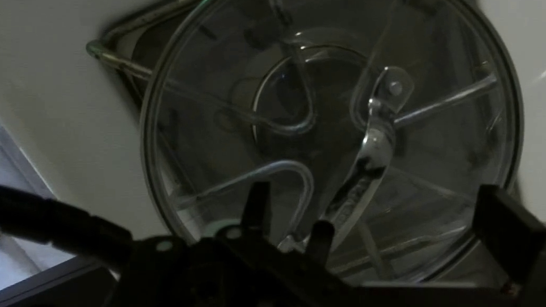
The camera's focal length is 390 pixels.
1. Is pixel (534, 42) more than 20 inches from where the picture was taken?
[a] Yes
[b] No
b
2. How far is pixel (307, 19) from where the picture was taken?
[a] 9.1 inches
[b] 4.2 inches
a
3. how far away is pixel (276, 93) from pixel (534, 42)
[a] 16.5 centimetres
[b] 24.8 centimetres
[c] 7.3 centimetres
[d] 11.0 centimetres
a
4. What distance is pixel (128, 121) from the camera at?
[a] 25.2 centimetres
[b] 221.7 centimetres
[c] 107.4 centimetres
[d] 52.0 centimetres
a
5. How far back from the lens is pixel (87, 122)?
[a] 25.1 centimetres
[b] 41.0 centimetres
a
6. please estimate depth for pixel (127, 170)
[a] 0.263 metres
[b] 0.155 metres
a
